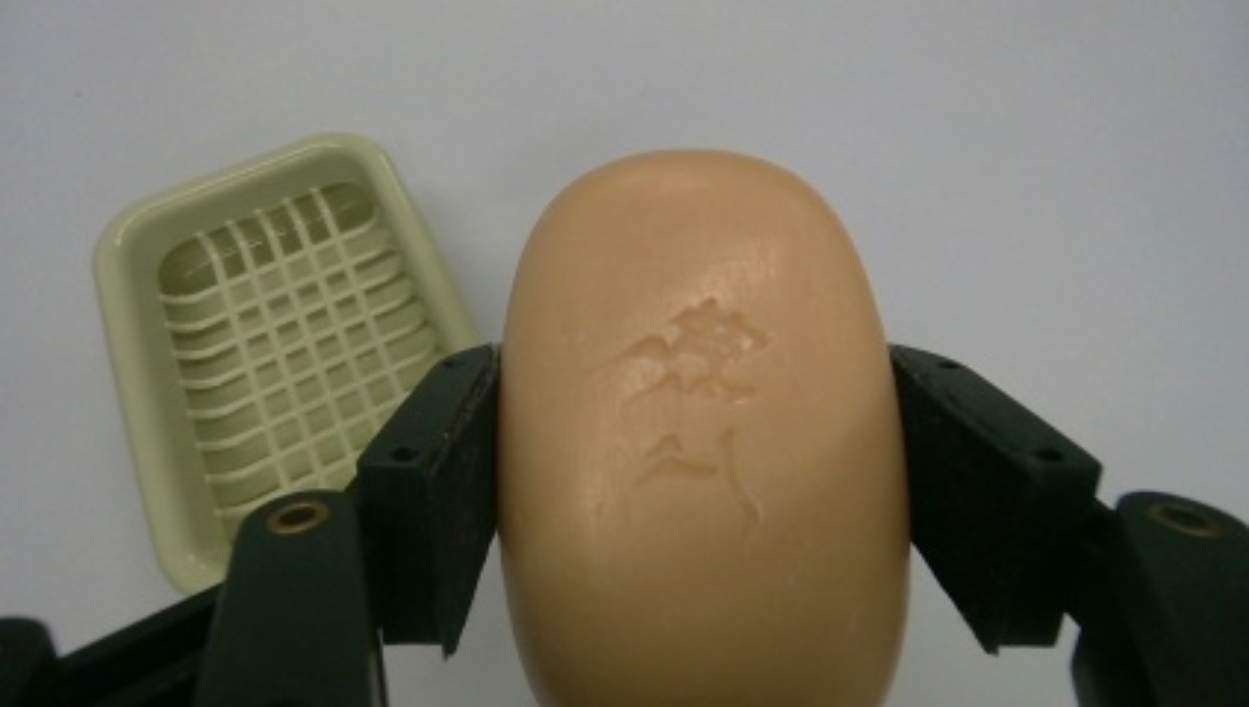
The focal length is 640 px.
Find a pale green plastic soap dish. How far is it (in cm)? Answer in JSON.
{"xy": [284, 310], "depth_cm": 18.3}
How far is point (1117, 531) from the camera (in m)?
0.061
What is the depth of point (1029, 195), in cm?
22.2
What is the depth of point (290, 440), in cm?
16.8
